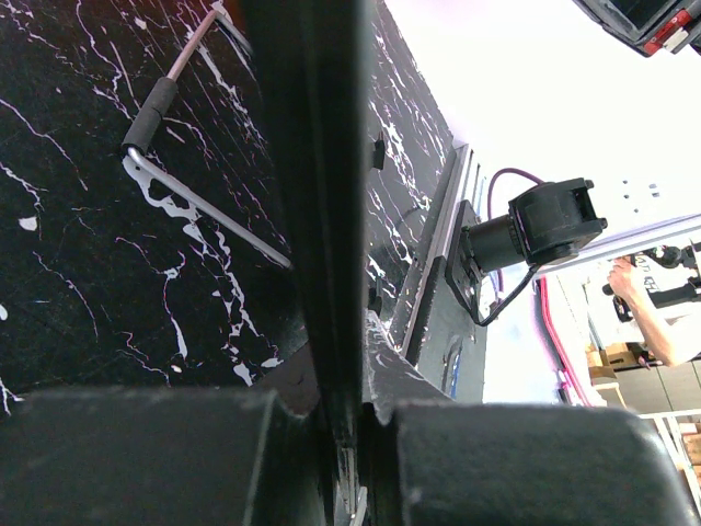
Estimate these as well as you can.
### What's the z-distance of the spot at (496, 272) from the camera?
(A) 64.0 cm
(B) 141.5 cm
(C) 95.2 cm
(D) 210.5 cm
A

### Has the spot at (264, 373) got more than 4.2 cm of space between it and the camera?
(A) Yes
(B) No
A

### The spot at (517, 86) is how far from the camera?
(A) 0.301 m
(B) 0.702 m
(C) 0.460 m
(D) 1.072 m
B

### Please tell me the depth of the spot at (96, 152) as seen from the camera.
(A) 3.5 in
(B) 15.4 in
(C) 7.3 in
C

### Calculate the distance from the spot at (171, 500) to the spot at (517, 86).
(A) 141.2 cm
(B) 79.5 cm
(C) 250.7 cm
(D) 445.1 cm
B

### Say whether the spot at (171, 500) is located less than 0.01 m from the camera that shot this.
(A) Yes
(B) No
B

